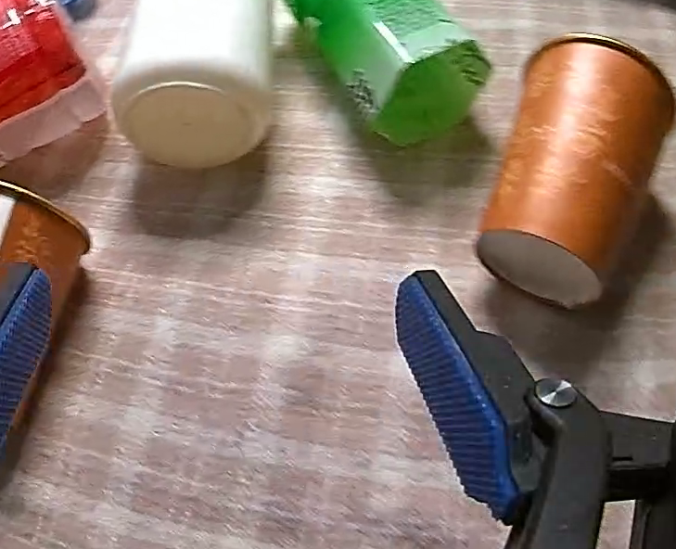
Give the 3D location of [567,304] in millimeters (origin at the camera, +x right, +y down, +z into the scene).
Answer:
(89, 16, 211)

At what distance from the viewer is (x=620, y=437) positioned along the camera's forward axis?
8.1 centimetres

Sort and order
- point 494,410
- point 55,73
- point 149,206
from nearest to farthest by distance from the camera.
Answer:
point 494,410, point 55,73, point 149,206

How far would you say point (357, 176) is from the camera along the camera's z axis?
10.04 inches

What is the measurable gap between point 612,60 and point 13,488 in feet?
0.922

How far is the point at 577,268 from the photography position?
181mm

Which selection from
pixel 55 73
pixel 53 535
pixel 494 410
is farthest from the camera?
pixel 55 73

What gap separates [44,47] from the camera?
0.214m

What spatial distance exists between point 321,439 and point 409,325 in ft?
0.319

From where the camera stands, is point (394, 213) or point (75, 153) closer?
point (394, 213)

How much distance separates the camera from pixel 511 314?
218 mm

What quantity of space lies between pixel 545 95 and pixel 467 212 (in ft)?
0.206

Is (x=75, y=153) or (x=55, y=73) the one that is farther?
(x=75, y=153)

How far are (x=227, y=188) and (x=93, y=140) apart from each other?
0.085 meters

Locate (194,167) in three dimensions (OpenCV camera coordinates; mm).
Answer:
(-68, -50, 261)

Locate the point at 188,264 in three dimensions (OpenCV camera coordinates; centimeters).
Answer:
(-6.3, -0.3, 23.8)

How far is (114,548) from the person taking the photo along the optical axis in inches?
7.23

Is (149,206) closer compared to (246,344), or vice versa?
(246,344)

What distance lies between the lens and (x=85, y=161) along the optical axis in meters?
0.269

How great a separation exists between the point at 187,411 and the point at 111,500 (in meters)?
0.046

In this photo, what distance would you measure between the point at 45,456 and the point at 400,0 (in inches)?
9.43

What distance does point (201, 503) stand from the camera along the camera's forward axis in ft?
0.630

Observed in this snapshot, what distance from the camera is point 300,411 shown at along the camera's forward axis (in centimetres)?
20.7
